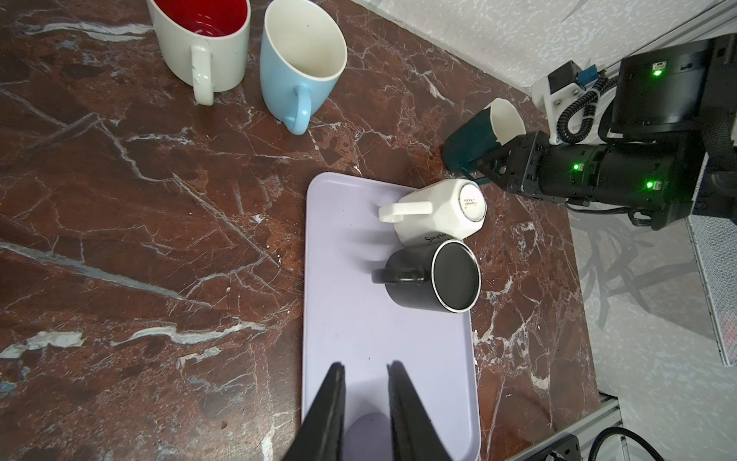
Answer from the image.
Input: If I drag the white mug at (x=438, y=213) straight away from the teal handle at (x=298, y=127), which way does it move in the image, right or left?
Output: Right
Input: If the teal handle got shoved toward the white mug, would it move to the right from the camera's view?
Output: Yes
